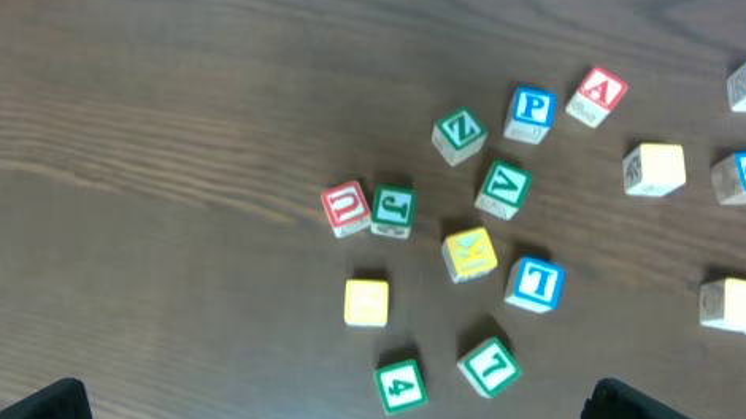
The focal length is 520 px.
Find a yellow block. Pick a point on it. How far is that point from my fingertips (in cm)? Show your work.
Where the fingertips would meet: at (326, 409), depth ≈ 9.5 cm
Yellow block: at (365, 311), depth ≈ 37.0 cm
Ahead = object depth - fingertip depth = 37.0 - 9.5 = 27.5 cm
Right of the fingertips ≈ 2.5 cm
Down from the fingertips ≈ 2.7 cm
Total distance = sqrt(ahead^2 + right^2 + down^2) = sqrt(27.5^2 + 2.5^2 + 2.7^2) = 27.7 cm
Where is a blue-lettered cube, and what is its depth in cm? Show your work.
Location: (535, 288)
Edges: (510, 279), (561, 291)
Size in the image = sqrt((561 - 510)^2 + (291 - 279)^2) = 52 px
Actual size ≈ 3.6 cm
Depth = focal length * actual size / size in the image = 520 * 3.6 / 52 = 36.0 cm
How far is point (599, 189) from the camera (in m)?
0.407
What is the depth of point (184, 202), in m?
0.436
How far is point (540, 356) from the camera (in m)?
0.379
